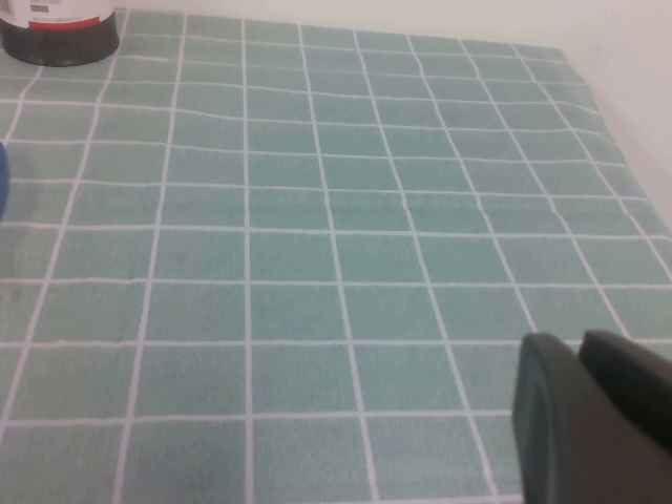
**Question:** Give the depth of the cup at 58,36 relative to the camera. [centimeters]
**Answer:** 44 cm

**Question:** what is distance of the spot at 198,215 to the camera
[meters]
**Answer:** 0.35 m

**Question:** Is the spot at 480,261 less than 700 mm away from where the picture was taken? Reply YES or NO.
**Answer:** YES

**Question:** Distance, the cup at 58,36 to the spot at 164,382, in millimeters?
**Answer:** 289 mm

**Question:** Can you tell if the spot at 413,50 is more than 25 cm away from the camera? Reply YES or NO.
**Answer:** YES

